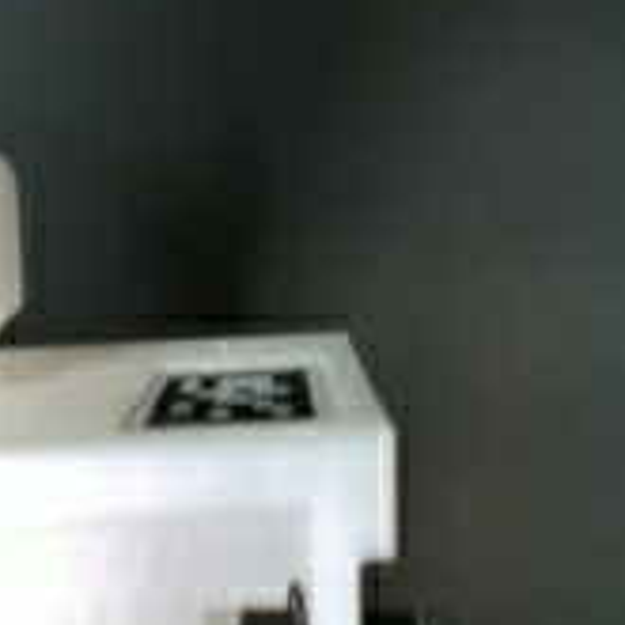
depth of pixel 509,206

Around 0.136 metres.

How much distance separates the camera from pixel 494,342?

Around 0.141 metres.

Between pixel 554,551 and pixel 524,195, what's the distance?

Around 0.053 metres.

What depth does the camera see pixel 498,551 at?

Around 0.151 metres.

